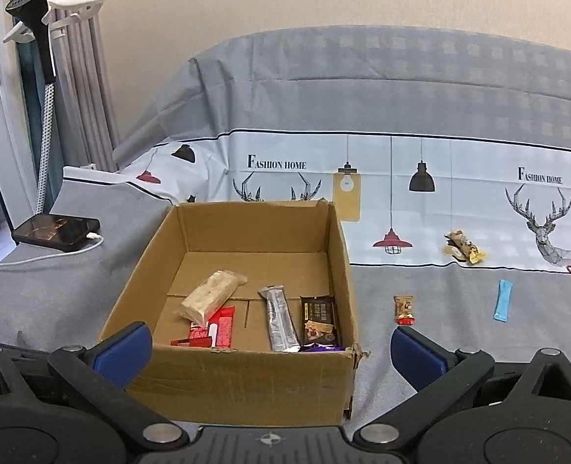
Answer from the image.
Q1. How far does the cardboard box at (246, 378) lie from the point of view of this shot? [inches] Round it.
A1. The depth is 14 inches.

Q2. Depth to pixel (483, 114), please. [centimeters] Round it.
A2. It's roughly 69 centimeters from the lens.

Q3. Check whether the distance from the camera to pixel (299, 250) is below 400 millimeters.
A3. No.

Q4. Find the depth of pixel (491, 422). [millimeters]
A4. Depth: 53 millimeters.

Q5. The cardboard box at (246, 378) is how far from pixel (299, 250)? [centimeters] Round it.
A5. They're about 34 centimeters apart.

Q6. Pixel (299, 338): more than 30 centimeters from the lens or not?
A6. Yes.

